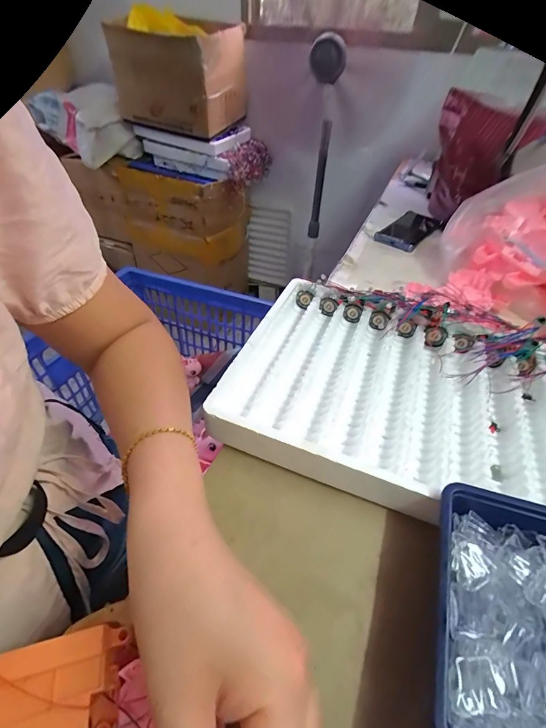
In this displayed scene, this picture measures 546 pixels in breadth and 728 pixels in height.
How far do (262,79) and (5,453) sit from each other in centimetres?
138.7

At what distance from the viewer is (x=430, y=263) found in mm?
620

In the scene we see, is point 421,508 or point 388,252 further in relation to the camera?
point 388,252

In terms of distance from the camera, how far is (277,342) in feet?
1.336

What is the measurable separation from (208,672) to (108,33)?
154.9 centimetres

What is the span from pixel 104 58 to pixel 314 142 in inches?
28.81

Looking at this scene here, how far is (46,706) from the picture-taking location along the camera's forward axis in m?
0.153

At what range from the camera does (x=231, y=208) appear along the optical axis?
49.46 inches

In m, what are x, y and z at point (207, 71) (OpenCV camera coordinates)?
(-0.199, -0.889, 1.067)

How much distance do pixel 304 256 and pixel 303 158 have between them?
0.468 meters

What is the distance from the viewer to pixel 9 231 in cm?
19.5

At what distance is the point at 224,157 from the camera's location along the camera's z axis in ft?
3.960

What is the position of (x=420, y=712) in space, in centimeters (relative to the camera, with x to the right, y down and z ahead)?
(8.3, 19.7, 19.9)

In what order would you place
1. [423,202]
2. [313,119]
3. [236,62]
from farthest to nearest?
[236,62] > [313,119] > [423,202]

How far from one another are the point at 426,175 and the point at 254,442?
1.039 meters

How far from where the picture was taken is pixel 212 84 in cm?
109.0

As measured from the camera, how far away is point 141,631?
13.5 cm

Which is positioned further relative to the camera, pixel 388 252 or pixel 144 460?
pixel 388 252

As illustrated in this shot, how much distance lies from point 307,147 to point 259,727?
4.158 feet

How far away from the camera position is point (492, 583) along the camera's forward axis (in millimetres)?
210

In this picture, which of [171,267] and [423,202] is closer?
[423,202]

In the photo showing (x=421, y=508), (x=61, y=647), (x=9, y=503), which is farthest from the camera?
(x=421, y=508)

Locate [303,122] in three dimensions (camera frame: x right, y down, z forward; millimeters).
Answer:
(90, -724, 1053)
